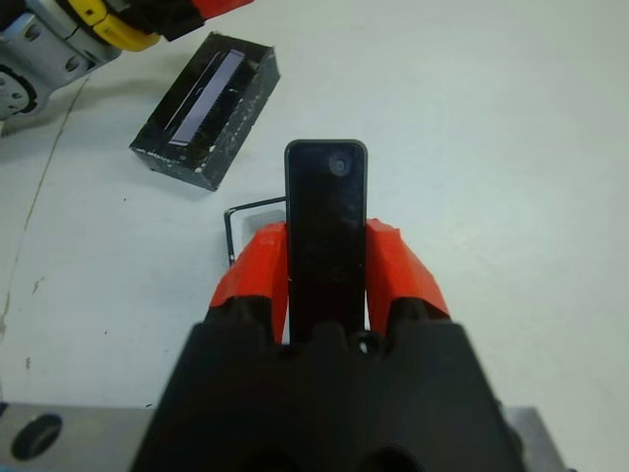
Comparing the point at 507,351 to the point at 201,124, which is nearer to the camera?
the point at 507,351

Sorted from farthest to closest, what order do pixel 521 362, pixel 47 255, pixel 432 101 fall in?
pixel 432 101 > pixel 47 255 > pixel 521 362

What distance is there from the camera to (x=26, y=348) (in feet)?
0.57

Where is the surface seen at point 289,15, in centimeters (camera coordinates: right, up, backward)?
(-3.2, 21.8, -26.5)

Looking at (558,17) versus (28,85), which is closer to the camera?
(28,85)

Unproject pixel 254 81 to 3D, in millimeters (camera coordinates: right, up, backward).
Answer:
(-50, 123, -208)

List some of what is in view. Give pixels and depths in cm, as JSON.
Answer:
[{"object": "box", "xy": [237, 224], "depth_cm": 18.6}, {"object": "lid", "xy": [208, 109], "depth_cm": 19.9}]

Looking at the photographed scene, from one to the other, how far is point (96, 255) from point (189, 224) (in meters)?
0.06

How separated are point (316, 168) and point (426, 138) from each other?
0.474ft

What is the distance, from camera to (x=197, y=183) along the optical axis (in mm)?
203

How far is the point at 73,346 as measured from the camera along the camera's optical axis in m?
0.17

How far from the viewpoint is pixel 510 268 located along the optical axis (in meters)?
0.18

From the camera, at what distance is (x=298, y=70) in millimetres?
243

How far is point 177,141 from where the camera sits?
19.1cm

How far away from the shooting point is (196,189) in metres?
0.21

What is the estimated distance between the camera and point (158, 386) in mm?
166

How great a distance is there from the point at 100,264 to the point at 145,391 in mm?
89

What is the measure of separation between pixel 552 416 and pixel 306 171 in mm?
183
